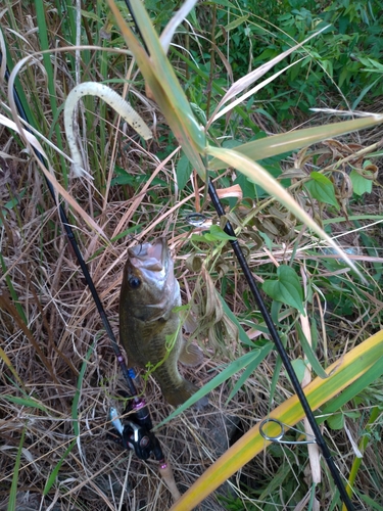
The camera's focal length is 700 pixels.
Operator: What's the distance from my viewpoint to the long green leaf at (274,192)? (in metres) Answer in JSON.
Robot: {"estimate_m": 0.894}
